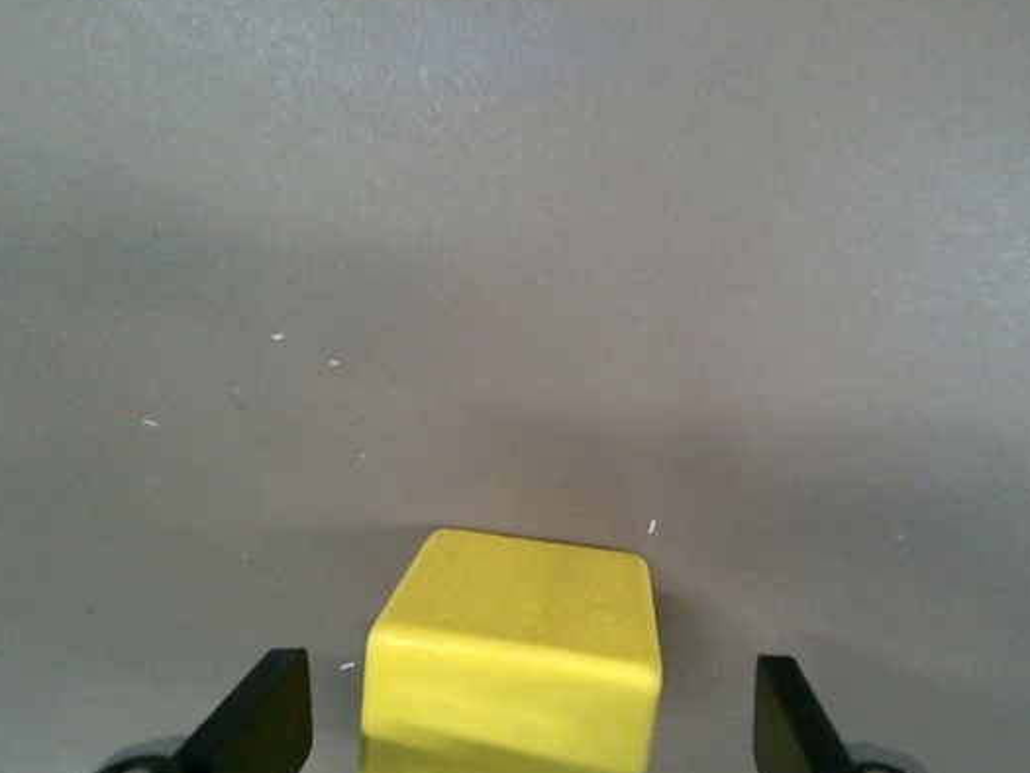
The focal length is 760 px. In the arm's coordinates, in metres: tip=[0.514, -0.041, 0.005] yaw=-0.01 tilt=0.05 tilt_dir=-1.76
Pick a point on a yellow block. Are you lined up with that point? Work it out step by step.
Yellow block: pixel (513, 683)
Going straight down, the gripper lands at: (539, 673)
Gap right in the picture ≈ -0.001 m
Gap up in the picture ≈ 0.021 m
Picture right, in the arm's axes = (cos(yaw), sin(yaw)) = (cos(-0.01), sin(-0.01)) = (1.000, -0.010)
Picture up, in the arm's axes = (-sin(yaw), cos(yaw)) = (0.010, 1.000)
Move = gap right * picture right + gap up * picture up = -0.001 * (1.000, -0.010) + 0.021 * (0.010, 1.000) = (-0.001, 0.021) m
Goal = tip + move = (0.514, -0.041) + (-0.001, 0.021) = (0.513, -0.020) m
Length of the move = sqrt((-0.001)^2 + 0.021^2) = 0.021 m
Lined up (within 0.02 m)? 0.021 >= 0.02, so no
